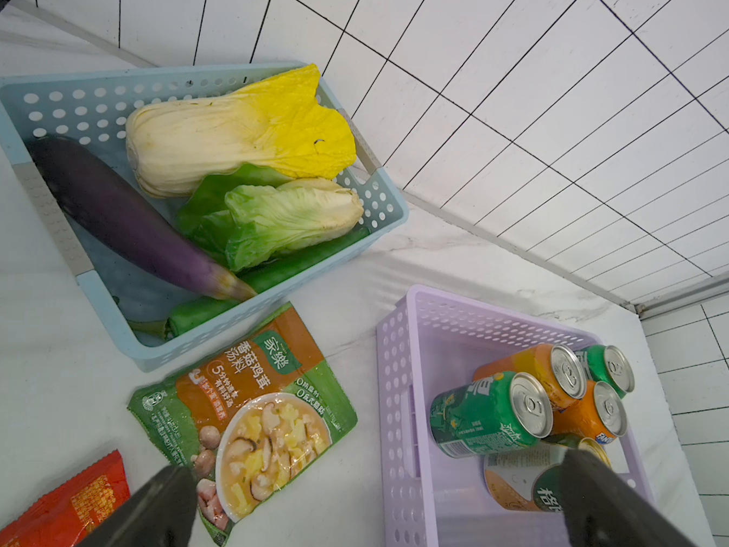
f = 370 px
**From the hand camera, give the lilac basket located at (463, 545)'s vertical offset from the gripper centerline. No need to be exact.**
12 inches down

**For alignment with the orange can located at (550, 362), is a left correction of the hand required? Write 1 for yes and 0 for no.**
0

**How should I move — left/right, up/down — so the gripper aims at the blue basket located at (79, 106)? No need to be exact.**
9 inches to the left / 3 inches up

**Before grasping the green can located at (492, 416), should you move the gripper right? Write 1 for yes and 0 for no.**
1

**How far sideways must you move the gripper to be aligned with the lilac basket located at (463, 545)? No need to be exact.**
4 inches to the right

